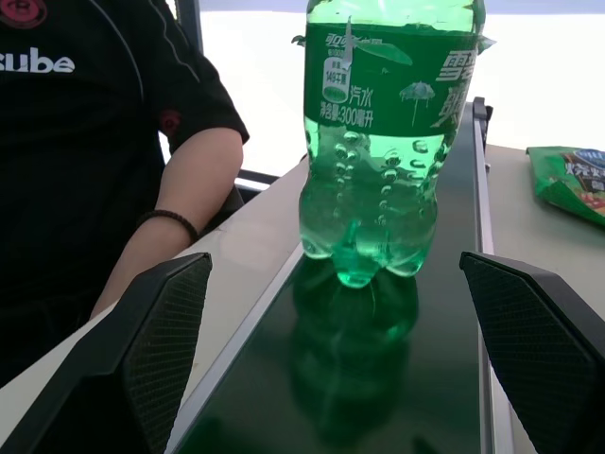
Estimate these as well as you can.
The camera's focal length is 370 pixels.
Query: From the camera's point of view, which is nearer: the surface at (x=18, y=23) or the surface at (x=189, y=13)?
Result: Looks like the surface at (x=18, y=23).
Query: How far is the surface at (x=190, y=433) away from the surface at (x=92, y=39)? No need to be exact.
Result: Around 50 cm, point to point.
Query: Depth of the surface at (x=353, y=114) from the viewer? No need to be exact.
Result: Roughly 13 cm from the viewpoint.
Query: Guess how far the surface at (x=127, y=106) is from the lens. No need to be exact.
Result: Depth: 48 cm.
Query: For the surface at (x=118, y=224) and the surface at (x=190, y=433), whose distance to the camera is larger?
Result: The surface at (x=118, y=224) is further.
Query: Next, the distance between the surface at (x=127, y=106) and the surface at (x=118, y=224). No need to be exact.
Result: Close to 15 cm.
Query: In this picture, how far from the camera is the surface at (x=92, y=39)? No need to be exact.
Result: The depth is 45 cm.
